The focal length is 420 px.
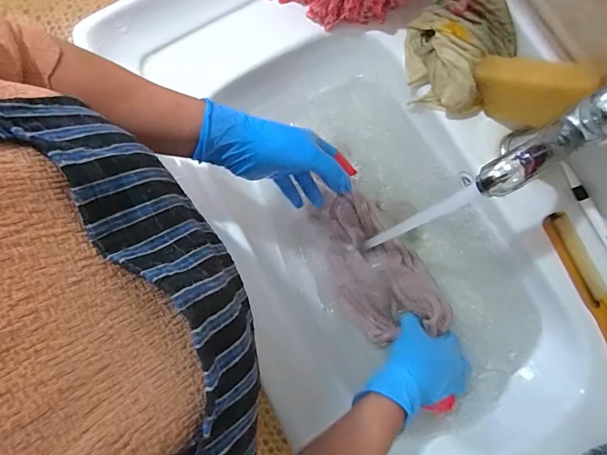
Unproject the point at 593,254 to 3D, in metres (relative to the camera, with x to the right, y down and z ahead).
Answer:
(0.343, 0.031, 0.513)

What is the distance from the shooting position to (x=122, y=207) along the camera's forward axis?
215mm

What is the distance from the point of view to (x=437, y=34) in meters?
0.496

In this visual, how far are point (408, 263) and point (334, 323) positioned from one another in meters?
0.126

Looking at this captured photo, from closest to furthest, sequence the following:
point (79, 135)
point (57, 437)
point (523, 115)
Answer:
1. point (57, 437)
2. point (79, 135)
3. point (523, 115)

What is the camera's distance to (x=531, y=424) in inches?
20.28

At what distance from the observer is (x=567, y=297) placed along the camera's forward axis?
56.8cm

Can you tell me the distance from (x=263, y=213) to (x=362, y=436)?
0.945ft

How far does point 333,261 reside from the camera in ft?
1.861

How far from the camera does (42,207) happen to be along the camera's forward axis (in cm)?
18.0

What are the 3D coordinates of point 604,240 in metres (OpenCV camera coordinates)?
(0.354, 0.014, 0.510)

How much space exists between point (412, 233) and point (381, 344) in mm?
156

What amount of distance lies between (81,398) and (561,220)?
54.0cm

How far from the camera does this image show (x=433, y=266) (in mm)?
600

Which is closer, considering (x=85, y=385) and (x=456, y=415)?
(x=85, y=385)

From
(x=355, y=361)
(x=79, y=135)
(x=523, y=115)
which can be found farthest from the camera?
(x=355, y=361)

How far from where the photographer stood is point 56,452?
147mm

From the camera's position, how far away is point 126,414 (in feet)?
0.561

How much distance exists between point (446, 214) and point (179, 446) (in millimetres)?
468

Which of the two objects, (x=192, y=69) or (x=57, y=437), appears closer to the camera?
(x=57, y=437)

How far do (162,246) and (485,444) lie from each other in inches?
18.71

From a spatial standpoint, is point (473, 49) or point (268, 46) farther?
point (268, 46)

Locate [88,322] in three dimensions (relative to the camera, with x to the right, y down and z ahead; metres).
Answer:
(-0.091, 0.040, 0.176)
